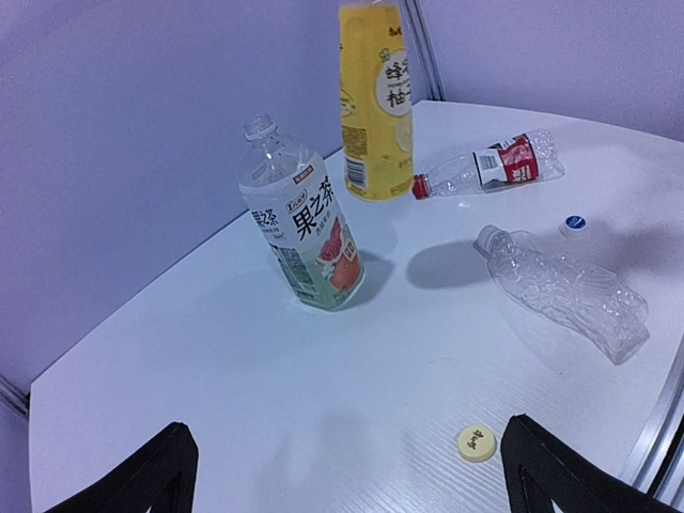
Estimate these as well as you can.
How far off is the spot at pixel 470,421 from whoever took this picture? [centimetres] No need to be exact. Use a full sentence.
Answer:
Along the camera's viewing axis, the spot at pixel 470,421 is 27 centimetres out.
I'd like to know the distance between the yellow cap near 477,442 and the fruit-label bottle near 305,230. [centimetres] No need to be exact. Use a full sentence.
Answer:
As the crow flies, the yellow cap near 477,442 to the fruit-label bottle near 305,230 is 25 centimetres.
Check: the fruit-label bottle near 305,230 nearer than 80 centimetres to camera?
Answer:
yes
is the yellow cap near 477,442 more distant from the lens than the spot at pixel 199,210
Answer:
no
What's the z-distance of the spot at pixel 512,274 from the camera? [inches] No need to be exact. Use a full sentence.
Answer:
The spot at pixel 512,274 sits 14 inches from the camera.
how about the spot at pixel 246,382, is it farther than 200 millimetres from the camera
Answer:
yes
